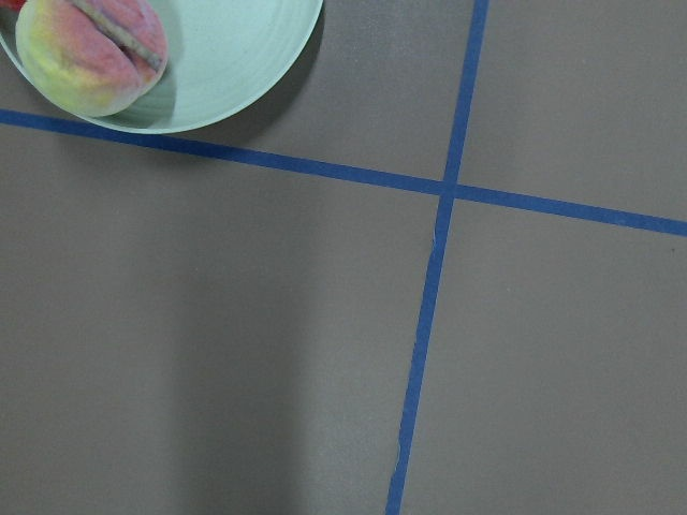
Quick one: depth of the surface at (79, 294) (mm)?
360mm
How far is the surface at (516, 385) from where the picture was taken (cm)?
36.4cm
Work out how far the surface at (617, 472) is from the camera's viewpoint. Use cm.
36.8cm
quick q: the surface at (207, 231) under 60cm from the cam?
yes
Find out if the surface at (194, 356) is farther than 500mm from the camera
no
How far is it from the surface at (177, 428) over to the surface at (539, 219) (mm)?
306mm
